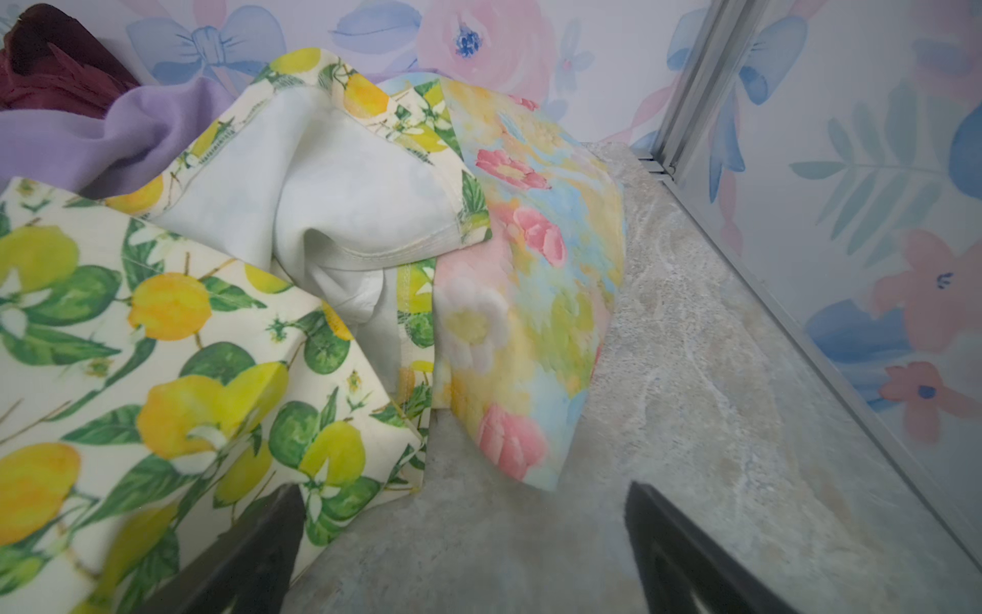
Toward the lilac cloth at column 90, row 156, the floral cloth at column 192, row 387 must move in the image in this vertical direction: up.
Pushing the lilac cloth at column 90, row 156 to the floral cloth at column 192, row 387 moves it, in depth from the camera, closer
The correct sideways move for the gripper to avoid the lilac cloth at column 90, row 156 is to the right.
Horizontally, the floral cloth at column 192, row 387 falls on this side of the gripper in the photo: left
